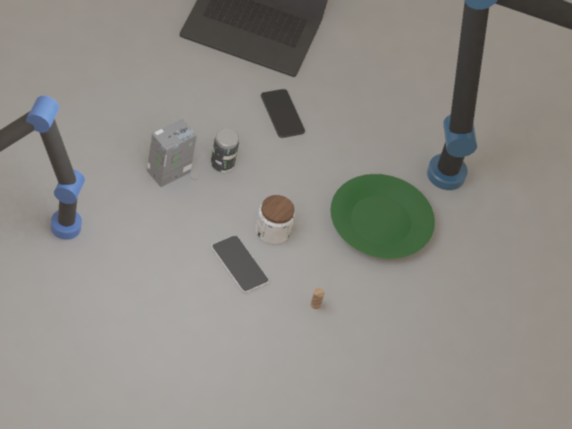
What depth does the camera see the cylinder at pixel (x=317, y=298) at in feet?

14.4 feet.

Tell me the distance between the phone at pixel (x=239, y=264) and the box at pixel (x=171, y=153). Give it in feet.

1.0 feet.

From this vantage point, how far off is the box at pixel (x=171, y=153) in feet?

14.7 feet.

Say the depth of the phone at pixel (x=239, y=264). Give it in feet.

14.7 feet.

